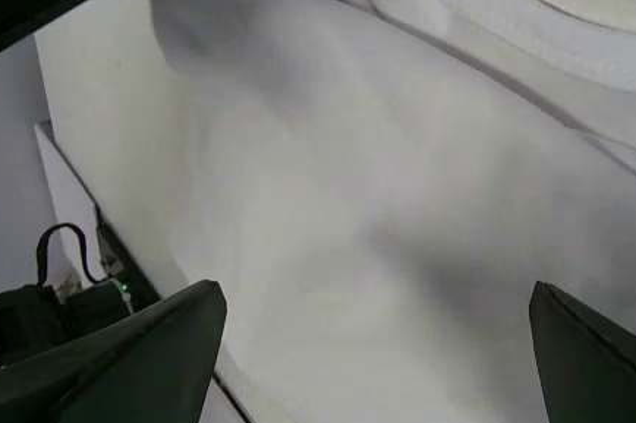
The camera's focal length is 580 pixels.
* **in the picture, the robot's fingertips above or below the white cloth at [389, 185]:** below
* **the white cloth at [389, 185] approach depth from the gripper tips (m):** 0.072
